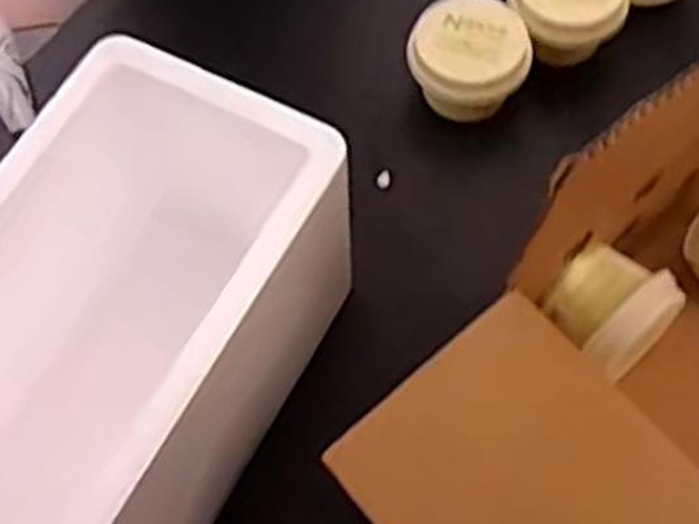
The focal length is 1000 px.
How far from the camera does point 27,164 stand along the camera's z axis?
53.5cm

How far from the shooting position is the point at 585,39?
73.5 cm

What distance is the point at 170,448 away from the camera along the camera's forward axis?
47.3cm

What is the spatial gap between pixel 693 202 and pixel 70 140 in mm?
415

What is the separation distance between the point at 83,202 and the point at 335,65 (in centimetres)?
75.1

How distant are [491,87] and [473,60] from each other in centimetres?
2.4

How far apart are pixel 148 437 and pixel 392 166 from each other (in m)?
0.329

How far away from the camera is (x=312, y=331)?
0.631m

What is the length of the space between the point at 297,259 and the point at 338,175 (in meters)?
0.053

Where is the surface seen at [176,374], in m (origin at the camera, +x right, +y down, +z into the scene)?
(-0.082, 0.053, 0.474)

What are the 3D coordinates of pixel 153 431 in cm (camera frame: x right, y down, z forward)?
(-9.1, 7.9, 46.5)

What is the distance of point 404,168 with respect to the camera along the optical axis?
0.728 metres

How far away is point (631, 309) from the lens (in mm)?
574

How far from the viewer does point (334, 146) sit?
523 millimetres

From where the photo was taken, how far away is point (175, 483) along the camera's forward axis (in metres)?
0.506

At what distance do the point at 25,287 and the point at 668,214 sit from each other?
41.9cm

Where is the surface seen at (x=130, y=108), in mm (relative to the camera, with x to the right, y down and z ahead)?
(-124, -87, 561)

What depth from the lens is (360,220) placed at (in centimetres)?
71.7
